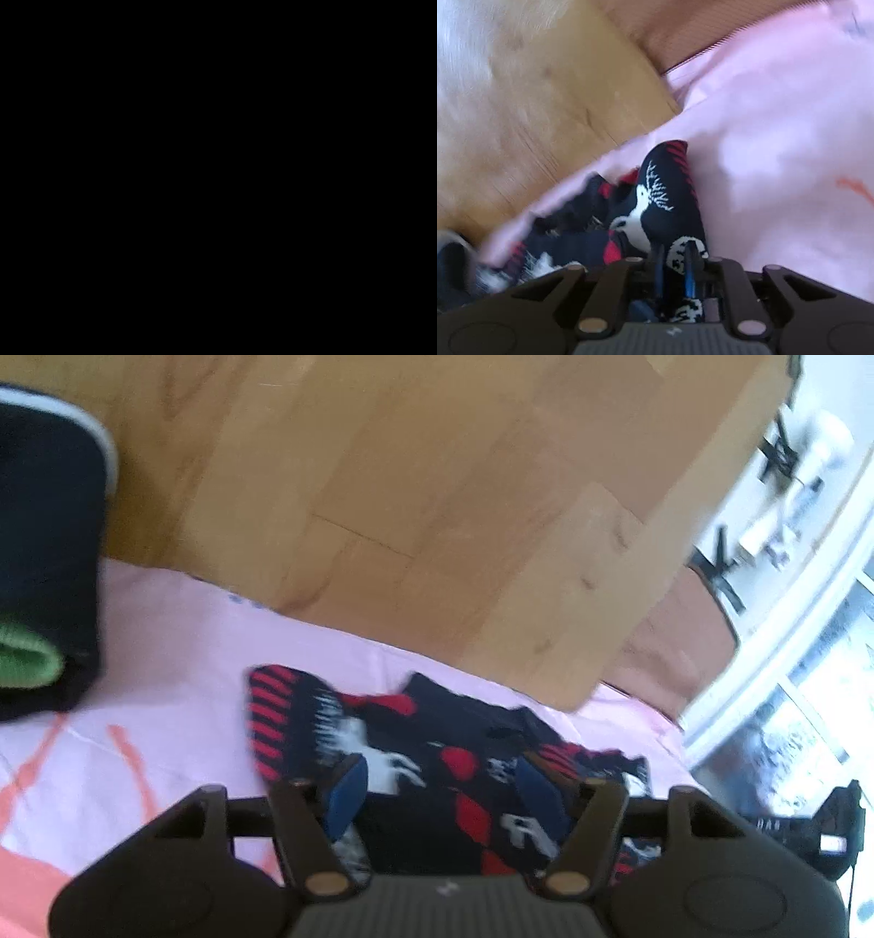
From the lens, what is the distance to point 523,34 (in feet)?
0.93

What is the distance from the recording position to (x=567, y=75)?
0.33 metres

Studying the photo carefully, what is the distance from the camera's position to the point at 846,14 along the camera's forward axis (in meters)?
0.24

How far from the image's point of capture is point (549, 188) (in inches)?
17.66

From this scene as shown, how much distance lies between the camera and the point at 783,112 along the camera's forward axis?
21.2 cm

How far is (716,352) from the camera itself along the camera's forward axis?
45 mm

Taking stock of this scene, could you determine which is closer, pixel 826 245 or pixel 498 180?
pixel 826 245

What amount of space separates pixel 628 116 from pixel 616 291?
318 millimetres

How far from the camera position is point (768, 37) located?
278mm

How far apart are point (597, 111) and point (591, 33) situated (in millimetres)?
111

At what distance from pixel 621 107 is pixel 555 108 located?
0.314 feet

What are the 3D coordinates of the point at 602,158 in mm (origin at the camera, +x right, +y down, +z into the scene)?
(-76, -28, 383)

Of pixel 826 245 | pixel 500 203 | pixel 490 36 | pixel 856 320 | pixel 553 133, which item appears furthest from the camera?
pixel 500 203

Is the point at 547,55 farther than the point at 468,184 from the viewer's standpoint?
No

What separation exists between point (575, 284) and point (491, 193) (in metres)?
0.48

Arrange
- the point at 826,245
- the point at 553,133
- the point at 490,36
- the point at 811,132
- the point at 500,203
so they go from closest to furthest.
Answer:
the point at 826,245 < the point at 811,132 < the point at 490,36 < the point at 553,133 < the point at 500,203

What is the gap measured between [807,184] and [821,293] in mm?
112

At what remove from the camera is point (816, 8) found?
0.819 ft

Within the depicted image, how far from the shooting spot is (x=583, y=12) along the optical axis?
272mm

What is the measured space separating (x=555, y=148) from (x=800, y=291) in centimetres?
39.5

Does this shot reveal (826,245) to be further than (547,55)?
No

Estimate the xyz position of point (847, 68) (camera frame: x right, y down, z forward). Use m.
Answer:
(0.180, -0.106, 0.192)

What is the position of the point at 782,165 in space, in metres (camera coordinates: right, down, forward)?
(0.092, -0.009, 0.181)
